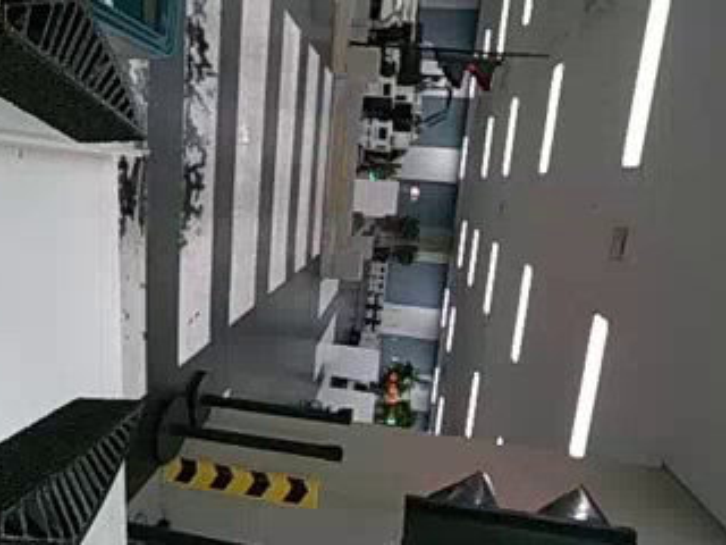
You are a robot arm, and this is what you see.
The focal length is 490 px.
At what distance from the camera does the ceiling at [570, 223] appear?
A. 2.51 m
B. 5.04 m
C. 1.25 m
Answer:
B
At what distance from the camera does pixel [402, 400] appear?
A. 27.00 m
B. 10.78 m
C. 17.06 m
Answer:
B
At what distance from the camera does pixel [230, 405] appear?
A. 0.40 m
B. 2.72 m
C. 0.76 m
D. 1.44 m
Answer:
B
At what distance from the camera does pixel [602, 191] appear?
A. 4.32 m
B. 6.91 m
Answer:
A
